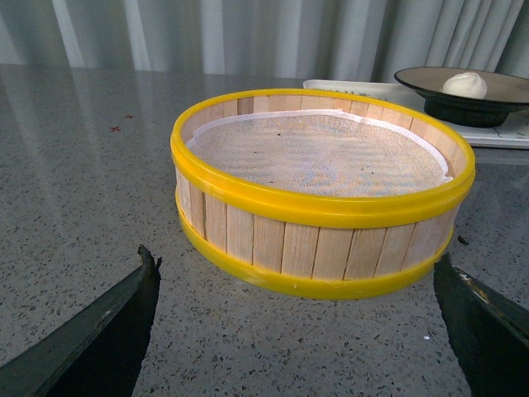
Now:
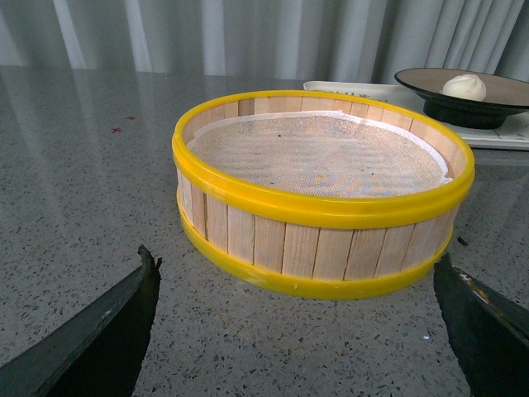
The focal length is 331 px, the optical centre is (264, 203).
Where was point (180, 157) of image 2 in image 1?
[179, 156]
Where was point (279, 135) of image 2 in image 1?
[279, 134]
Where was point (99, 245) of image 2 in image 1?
[97, 244]
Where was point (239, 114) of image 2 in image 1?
[238, 113]
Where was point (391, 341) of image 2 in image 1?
[391, 341]
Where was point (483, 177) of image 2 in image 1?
[483, 176]
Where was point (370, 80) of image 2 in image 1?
[370, 79]
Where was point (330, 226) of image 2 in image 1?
[329, 225]
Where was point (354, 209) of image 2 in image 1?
[354, 208]
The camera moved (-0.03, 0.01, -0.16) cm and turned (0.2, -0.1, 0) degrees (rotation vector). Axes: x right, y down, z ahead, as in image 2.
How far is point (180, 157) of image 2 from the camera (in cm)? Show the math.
Match in image 1: (179, 156)
Lens distortion: small
Without the rotation = (179, 156) rotated by (-0.2, 0.1, 0) degrees = (180, 157)
Shift in x = 180 - 180 = 0 px, too small to triangulate
Depth ~ 20.5 cm
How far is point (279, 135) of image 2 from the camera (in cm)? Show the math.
Match in image 1: (279, 134)
Lens distortion: small
Without the rotation = (279, 134) rotated by (-0.2, 0.1, 0) degrees = (280, 135)
Shift in x = 280 - 279 = 1 px, too small to triangulate
Depth ~ 33.5 cm
